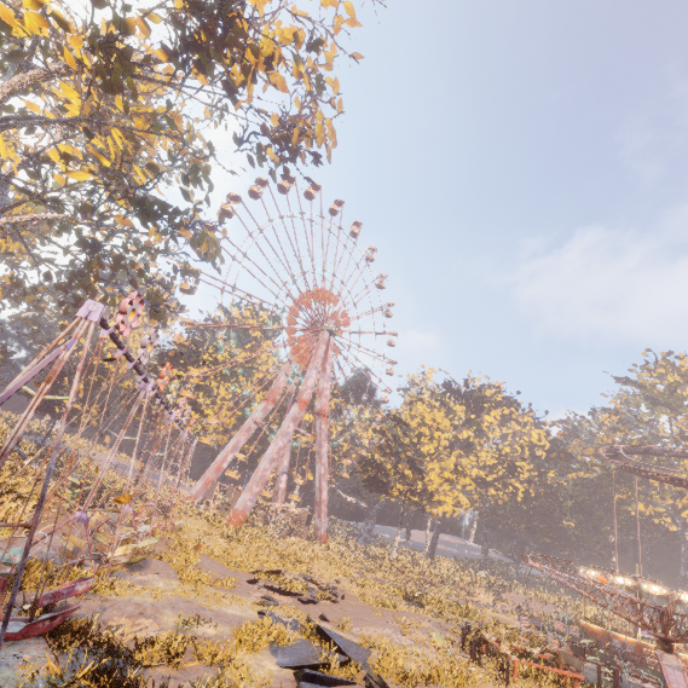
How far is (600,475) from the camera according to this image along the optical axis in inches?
2672

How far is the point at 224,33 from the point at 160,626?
848 inches

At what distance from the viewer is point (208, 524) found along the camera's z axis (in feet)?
104

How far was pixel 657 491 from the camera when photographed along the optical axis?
193ft

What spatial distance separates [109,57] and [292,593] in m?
24.5

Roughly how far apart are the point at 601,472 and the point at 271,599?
72091 millimetres

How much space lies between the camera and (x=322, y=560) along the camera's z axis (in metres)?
29.5

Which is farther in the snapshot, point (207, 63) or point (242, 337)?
point (242, 337)

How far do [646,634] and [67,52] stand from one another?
47.1 metres

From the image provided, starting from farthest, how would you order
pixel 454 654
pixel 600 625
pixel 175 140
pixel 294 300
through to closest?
pixel 294 300
pixel 600 625
pixel 175 140
pixel 454 654

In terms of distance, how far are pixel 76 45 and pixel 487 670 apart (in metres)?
23.3

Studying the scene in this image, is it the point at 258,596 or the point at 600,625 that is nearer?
the point at 258,596

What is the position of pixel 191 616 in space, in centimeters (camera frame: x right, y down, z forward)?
(-448, 801, 1137)

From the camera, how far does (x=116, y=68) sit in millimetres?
15456

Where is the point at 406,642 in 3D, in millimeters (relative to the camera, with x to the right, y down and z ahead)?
(2238, 10616, 13714)

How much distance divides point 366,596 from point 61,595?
1940 cm

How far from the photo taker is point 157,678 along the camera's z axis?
7317 millimetres

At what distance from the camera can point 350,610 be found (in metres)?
18.0

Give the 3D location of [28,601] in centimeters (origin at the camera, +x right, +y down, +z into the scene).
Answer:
(-788, 644, 967)

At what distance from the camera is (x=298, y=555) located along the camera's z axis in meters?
27.8

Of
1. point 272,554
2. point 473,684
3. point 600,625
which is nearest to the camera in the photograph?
point 473,684

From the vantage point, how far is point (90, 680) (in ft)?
21.3

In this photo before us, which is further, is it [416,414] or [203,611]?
[416,414]
